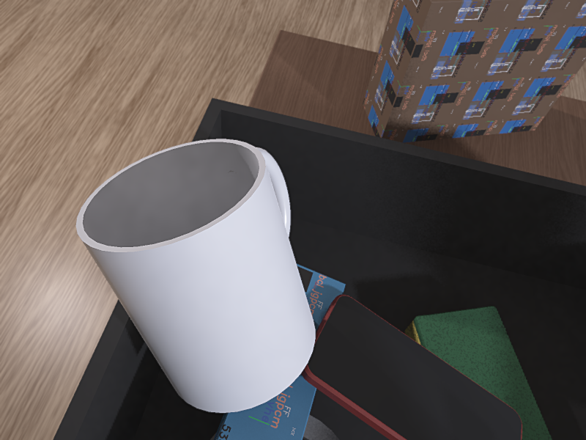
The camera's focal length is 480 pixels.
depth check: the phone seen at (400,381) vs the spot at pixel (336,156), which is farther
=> the spot at pixel (336,156)
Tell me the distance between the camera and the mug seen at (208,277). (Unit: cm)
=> about 19.9 cm
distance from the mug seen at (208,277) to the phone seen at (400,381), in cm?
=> about 15.4 cm
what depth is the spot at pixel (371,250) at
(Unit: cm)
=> about 43.9 cm
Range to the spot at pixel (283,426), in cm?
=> about 26.7 cm
